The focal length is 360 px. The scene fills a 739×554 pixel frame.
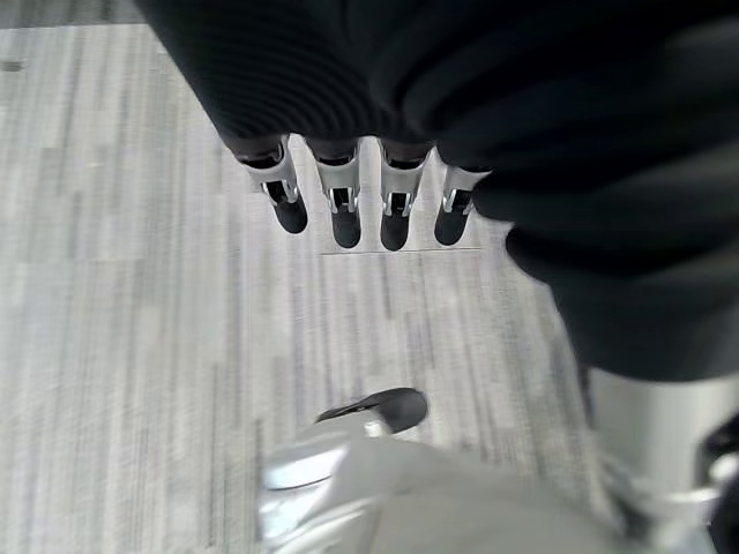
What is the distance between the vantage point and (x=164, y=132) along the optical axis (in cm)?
63.7

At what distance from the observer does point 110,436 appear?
1.702ft

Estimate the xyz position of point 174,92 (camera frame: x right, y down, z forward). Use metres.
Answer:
(-0.365, -0.370, 0.657)

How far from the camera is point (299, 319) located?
581 mm

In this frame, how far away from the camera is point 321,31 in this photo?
6.1cm

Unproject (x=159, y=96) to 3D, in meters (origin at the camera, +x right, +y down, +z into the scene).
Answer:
(-0.389, -0.361, 0.653)

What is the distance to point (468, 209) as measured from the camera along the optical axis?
0.16 meters

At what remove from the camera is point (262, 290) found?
58.8cm

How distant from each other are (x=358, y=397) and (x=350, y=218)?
1.400ft

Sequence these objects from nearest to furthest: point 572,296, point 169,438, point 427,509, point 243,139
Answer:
point 572,296 → point 243,139 → point 427,509 → point 169,438

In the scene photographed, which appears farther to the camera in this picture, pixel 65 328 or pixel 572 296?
pixel 65 328

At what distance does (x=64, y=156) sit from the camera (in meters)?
0.61

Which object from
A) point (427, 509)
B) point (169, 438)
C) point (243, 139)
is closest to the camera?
point (243, 139)

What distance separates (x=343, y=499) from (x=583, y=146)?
10.37 inches

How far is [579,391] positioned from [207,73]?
0.64 meters

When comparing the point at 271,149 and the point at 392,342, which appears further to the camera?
the point at 392,342

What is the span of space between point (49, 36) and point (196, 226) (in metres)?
0.49

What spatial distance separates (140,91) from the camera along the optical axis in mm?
652

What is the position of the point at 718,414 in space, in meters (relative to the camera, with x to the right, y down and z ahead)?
(0.073, 0.025, 0.077)

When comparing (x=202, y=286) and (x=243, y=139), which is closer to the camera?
(x=243, y=139)

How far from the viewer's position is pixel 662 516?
0.11 meters

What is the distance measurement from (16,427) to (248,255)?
401mm

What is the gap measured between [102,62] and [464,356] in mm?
835
